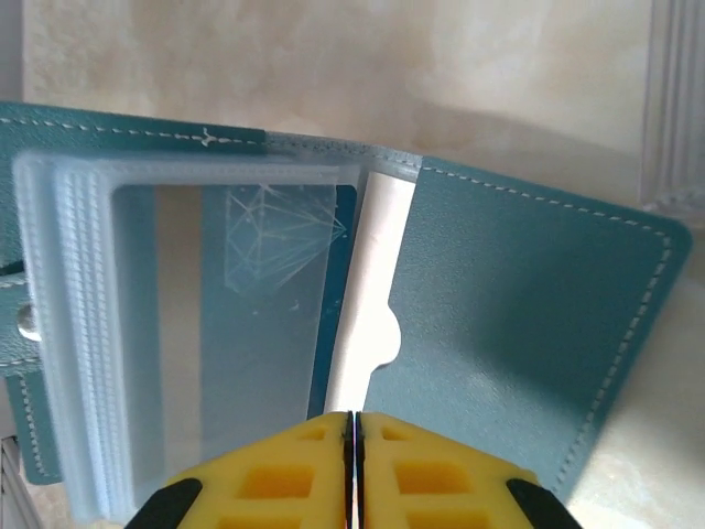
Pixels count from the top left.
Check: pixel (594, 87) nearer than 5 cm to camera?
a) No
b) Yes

a)

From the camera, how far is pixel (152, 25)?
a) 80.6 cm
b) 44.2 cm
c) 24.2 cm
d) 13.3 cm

c)

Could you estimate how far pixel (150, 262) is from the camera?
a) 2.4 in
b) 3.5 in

b)

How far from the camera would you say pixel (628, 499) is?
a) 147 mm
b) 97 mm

b)

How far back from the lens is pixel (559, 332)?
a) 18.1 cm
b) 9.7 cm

b)

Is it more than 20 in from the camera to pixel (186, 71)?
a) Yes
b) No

b)

